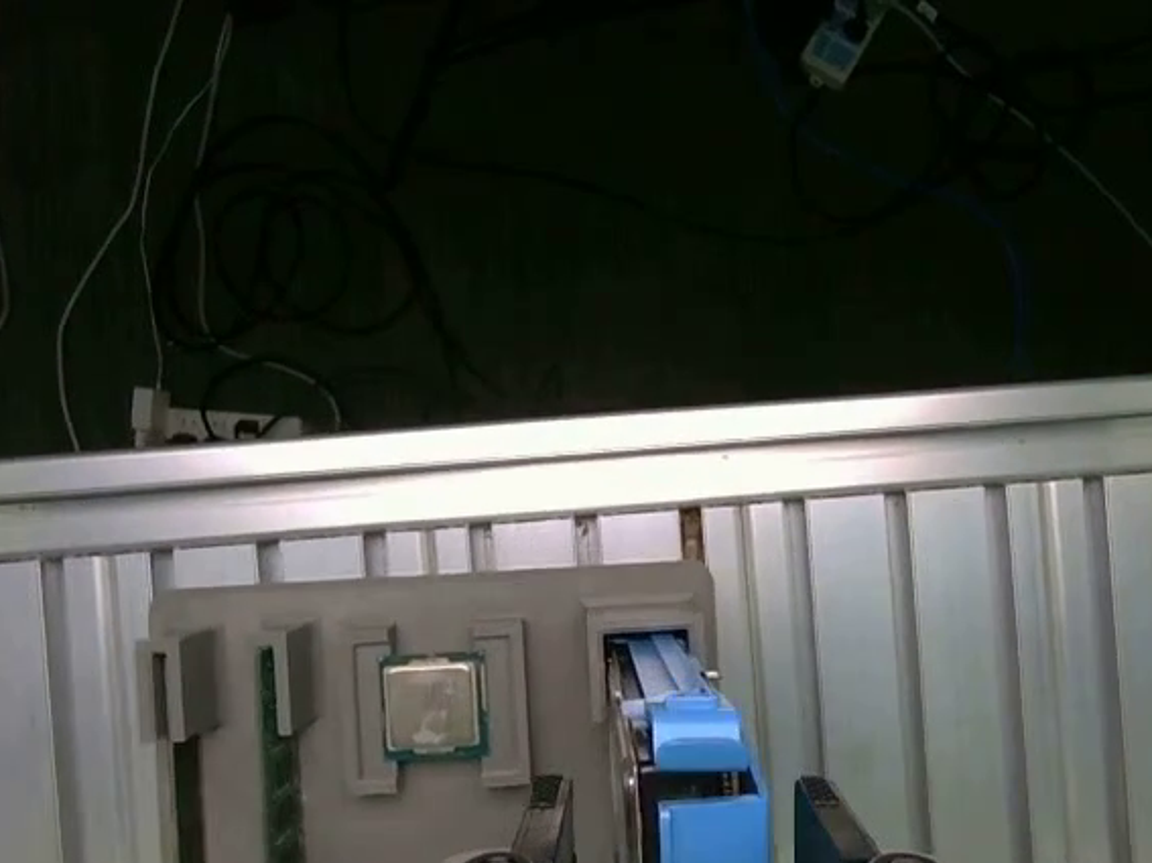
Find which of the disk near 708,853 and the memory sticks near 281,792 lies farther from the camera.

The memory sticks is farther.

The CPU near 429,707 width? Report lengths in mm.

Somewhere near 36 millimeters.

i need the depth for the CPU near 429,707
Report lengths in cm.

The depth is 28.0 centimeters.

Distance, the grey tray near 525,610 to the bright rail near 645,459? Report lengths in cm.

Best guess: 7.2 centimeters.

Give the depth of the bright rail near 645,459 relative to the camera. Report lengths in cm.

Close to 30.7 centimeters.

